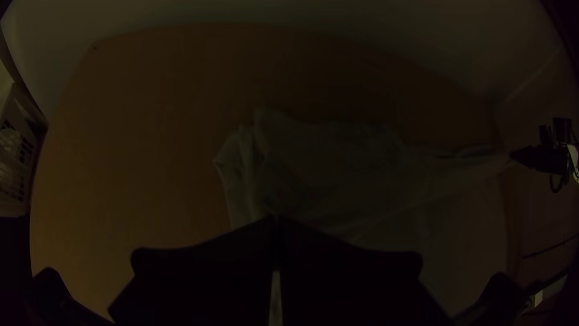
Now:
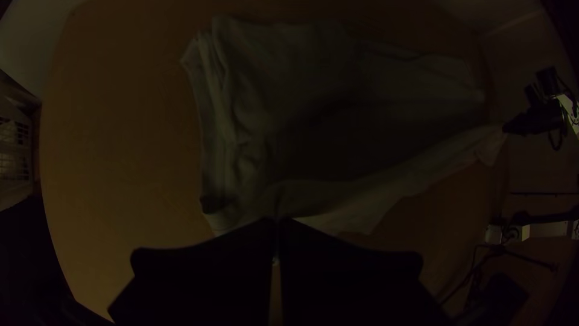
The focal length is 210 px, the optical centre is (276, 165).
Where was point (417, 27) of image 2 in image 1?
[450, 118]
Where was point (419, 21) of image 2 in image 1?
[450, 110]
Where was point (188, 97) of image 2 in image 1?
[218, 207]
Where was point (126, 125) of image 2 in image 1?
[136, 222]
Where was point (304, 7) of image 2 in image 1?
[353, 102]
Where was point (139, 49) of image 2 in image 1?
[160, 123]
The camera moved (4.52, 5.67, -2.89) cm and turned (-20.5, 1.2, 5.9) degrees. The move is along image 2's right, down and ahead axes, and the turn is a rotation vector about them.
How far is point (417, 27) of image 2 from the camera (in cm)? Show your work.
Same point in image 1: (450, 118)
Lens distortion: too large to triangulate
Estimated depth ≈ 31.1 cm
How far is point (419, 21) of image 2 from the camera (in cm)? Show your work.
Same point in image 1: (450, 110)
Lens distortion: too large to triangulate
Estimated depth ≈ 31.7 cm
